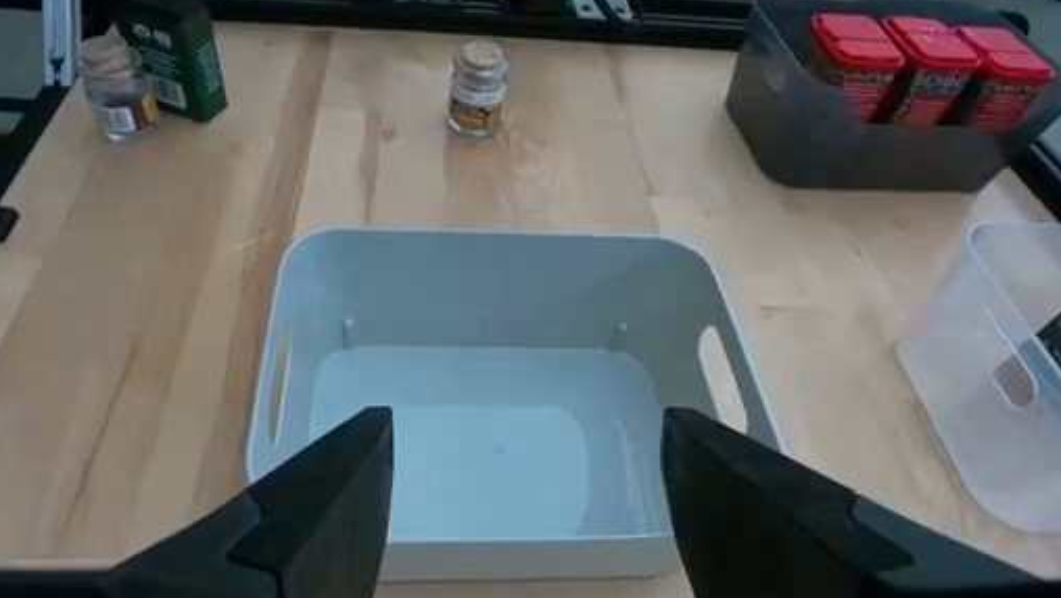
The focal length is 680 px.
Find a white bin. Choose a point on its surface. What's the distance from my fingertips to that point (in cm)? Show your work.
Where the fingertips would meet: pixel (530, 429), depth ≈ 10.9 cm
White bin: pixel (1036, 454), depth ≈ 29.8 cm
Forward = object depth − fingertip depth = 29.8 − 10.9 = 18.9 cm
Right of the fingertips ≈ 24.4 cm
Down from the fingertips ≈ 4.4 cm
Straight-line distance = √(forward² + right² + down²) = √(18.9² + 24.4² + 4.4²) = 31.2 cm
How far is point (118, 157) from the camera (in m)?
0.45
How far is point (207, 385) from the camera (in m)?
0.34
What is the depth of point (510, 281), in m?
0.34
